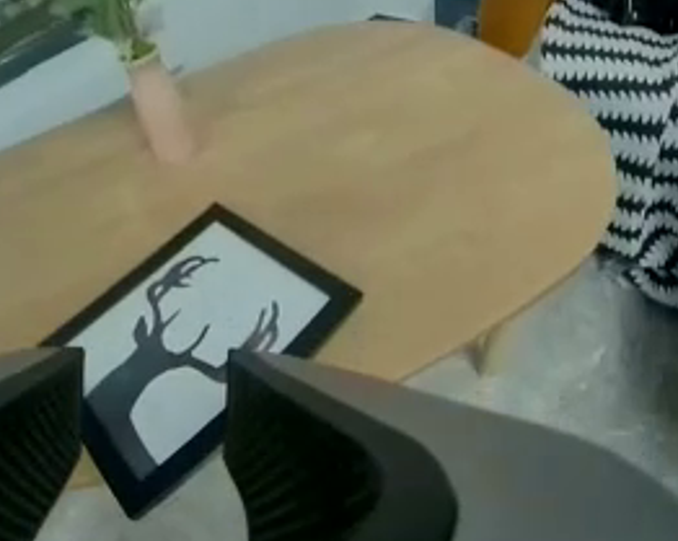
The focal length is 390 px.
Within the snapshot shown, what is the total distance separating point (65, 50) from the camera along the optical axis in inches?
29.86

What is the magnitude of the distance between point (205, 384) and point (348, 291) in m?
0.109

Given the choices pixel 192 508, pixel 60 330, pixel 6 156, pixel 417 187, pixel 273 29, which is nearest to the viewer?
pixel 60 330

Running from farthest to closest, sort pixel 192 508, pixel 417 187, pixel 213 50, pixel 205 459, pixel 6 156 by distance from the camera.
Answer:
pixel 213 50 > pixel 192 508 > pixel 6 156 > pixel 417 187 > pixel 205 459

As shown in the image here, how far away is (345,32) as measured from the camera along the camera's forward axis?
53.0 cm

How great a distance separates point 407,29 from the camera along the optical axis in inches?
20.56

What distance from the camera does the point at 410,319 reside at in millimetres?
282

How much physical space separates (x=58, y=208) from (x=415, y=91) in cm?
41.7

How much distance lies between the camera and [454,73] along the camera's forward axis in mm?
446

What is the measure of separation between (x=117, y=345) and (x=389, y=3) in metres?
1.414

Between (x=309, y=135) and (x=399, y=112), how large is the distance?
99 millimetres

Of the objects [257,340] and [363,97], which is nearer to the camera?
[257,340]

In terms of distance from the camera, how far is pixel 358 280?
29.8cm

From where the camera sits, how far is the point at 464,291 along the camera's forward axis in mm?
294

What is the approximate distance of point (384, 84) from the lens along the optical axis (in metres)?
0.440

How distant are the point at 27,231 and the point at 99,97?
55.6 centimetres

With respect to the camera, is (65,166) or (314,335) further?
(65,166)

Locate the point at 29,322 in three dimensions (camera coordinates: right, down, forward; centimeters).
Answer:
(-24.5, 6.0, 26.2)

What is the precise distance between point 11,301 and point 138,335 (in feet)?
0.476

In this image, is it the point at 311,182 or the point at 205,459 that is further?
the point at 311,182

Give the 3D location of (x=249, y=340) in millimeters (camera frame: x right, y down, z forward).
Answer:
(-55, 46, 259)

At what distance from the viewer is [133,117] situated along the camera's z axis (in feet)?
1.421

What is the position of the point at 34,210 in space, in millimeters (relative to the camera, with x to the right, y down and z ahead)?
(-323, -50, 335)
